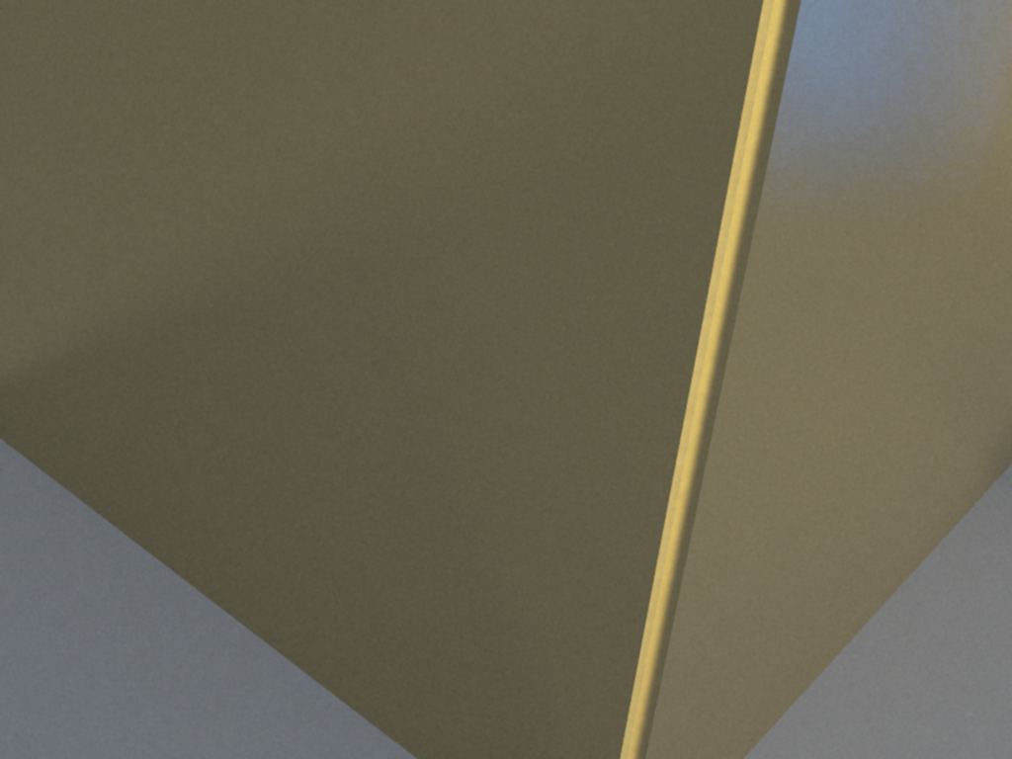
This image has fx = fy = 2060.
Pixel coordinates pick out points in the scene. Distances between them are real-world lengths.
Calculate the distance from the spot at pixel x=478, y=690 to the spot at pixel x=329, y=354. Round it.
Approximately 4 inches.
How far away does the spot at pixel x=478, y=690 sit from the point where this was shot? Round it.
Estimated at 21 inches.
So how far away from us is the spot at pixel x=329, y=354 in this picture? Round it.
Around 19 inches.
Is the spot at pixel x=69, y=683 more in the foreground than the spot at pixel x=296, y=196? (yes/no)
No.
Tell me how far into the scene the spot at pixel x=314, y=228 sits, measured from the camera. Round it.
18 inches, roughly.
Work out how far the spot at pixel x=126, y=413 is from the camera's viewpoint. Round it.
Estimated at 23 inches.
